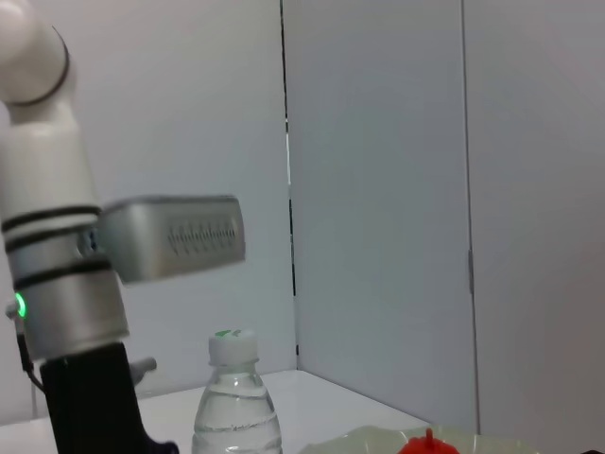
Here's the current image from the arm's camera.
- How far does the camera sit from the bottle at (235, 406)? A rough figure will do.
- The depth is 37 cm.
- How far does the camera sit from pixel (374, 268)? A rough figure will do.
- The depth is 78 cm.
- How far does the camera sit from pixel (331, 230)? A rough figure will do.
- The depth is 87 cm.
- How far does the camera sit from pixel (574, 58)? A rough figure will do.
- The depth is 51 cm.
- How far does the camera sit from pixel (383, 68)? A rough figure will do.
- The depth is 74 cm.
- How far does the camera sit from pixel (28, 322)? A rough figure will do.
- The depth is 34 cm.
